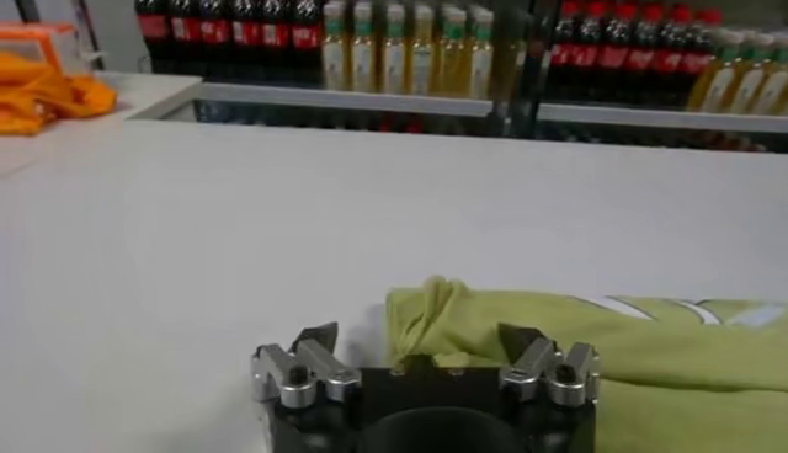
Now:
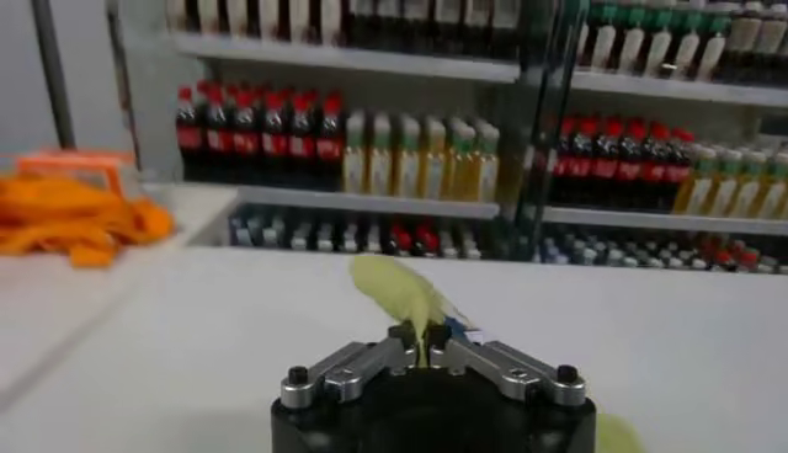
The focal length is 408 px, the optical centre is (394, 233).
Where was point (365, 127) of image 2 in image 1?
[344, 12]
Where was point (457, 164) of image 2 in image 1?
[447, 53]
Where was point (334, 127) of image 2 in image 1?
[310, 12]
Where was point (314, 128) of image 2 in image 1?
[288, 13]
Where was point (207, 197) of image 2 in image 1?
[165, 82]
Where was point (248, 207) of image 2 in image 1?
[229, 111]
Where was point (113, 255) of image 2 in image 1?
[42, 125]
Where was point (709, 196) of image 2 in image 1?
[730, 89]
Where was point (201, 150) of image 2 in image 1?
[166, 41]
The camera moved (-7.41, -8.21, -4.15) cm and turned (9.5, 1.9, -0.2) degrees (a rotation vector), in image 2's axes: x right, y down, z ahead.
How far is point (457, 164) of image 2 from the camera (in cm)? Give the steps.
Match in image 1: (447, 53)
Lens distortion: small
With the camera's turn undone = (447, 53) rotated by (-9.5, -1.9, 0.2) degrees = (431, 130)
Disparity in y = 130 - 164 = -34 px
Pixels from centre = 130 - 233 = -103 px
Depth = (focal length · move down - pixels from centre · move ahead) / disparity = (408 · (-8.21) - (-103) · (-4.15)) / (-34) = (-3349.68 - 427.45) / (-34) = -3777.13 / (-34) = 111.1 cm
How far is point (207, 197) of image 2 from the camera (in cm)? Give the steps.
Match in image 1: (165, 82)
Lens distortion: small
With the camera's turn undone = (165, 82) rotated by (-9.5, -1.9, 0.2) degrees = (158, 152)
Disparity in x = 158 - 207 = -49 px
Pixels from centre = 158 - 394 = -236 px
Depth = (focal length · move right - pixels from centre · move ahead) / disparity = (408 · (-7.41) - (-236) · (-4.15)) / (-49) = (-3023.28 - 979.4) / (-49) = -4002.68 / (-49) = 81.7 cm
